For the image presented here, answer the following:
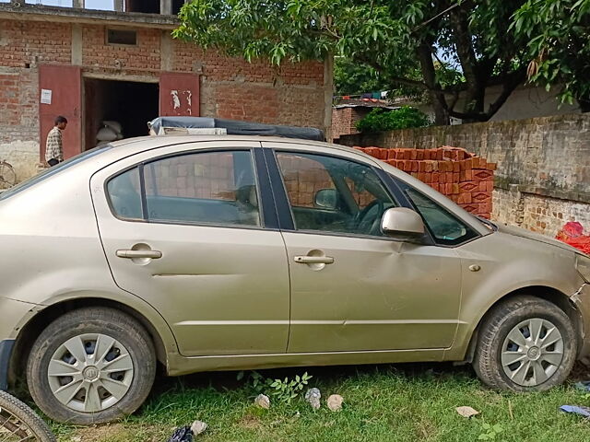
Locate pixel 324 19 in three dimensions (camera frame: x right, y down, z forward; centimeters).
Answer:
(49, -341, 899)

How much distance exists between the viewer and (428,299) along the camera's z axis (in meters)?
3.30

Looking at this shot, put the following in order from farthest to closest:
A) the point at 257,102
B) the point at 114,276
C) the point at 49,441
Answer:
the point at 257,102 > the point at 114,276 > the point at 49,441

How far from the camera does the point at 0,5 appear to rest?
393 inches

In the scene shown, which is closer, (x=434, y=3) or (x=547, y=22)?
(x=547, y=22)

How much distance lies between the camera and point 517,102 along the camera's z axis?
12727 millimetres

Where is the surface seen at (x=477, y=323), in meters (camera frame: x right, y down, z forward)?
(1.18, 0.66, 3.43)

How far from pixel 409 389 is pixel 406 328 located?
0.46m

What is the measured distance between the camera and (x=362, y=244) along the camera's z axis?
3.20 meters

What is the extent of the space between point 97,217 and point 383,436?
6.52 ft

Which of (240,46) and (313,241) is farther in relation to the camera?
(240,46)

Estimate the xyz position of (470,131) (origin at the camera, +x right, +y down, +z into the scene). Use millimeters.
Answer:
(3132, -1603, 9461)

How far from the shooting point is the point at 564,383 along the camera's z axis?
3666 mm

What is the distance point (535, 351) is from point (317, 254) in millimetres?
1619

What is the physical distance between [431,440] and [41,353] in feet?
7.14

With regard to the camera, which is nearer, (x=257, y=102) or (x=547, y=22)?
(x=547, y=22)

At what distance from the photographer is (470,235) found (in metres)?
3.44

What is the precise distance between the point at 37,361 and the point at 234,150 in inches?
62.9

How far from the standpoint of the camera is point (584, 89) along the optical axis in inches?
295

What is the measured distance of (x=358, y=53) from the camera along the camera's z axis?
922 cm

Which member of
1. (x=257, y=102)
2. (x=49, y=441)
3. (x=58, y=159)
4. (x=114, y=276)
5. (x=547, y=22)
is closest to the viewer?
(x=49, y=441)

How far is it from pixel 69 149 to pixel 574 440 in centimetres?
1056

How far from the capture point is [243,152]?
324 centimetres
